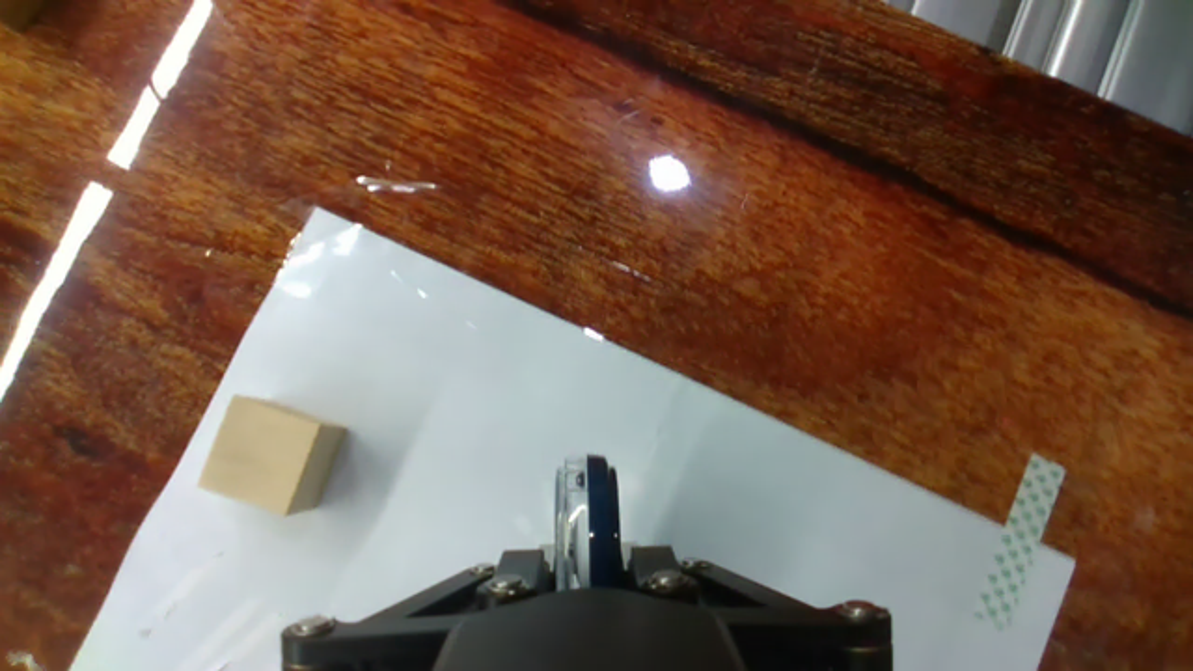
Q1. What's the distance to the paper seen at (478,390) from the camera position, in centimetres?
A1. It's roughly 30.1 centimetres from the lens.

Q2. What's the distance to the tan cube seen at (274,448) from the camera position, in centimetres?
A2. It's roughly 26.8 centimetres from the lens.

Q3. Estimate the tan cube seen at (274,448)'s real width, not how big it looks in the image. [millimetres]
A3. That'd be about 38 millimetres.

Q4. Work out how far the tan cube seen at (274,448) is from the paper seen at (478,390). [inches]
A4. About 2.7 inches.

